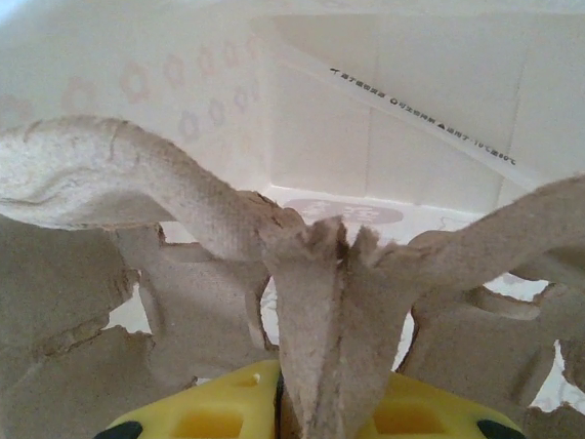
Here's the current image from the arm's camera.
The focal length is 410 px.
Please report the distance between the lens and the pulp carrier at (105, 174).
[A] 1.7 inches [B] 2.4 inches [C] 0.8 inches [D] 1.2 inches
=> B
Can you estimate how far the bag at (401, 71) is from the pulp carrier at (105, 174)?
[A] 8.0 inches [B] 12.1 inches
=> A
Looking at this photo, what's the depth of the bag at (401, 71)?
[A] 4.9 inches [B] 2.7 inches [C] 8.9 inches [D] 1.5 inches
=> C
